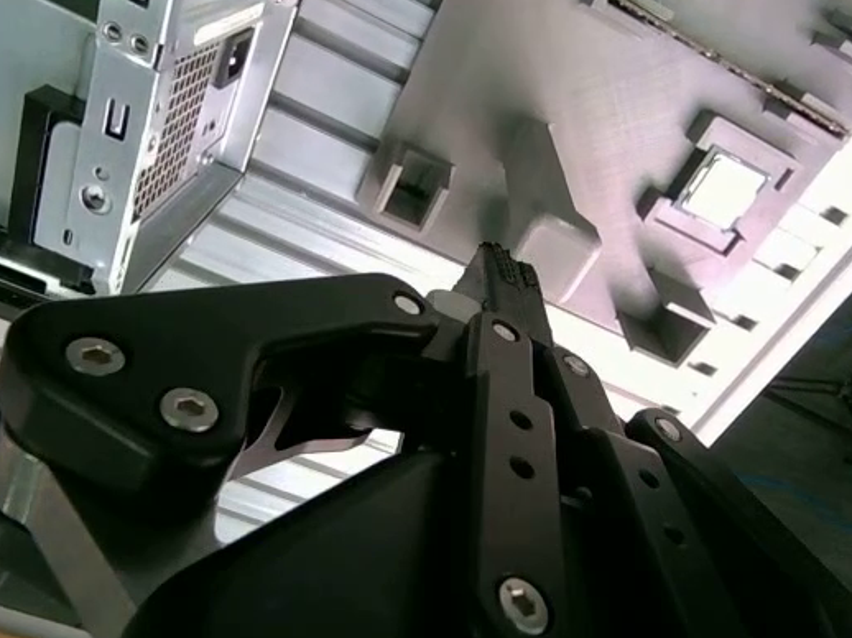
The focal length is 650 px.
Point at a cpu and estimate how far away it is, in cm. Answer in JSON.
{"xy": [726, 189], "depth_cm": 34.1}
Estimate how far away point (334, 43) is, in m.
0.327
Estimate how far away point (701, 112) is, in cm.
33.3
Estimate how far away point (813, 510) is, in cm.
166.9
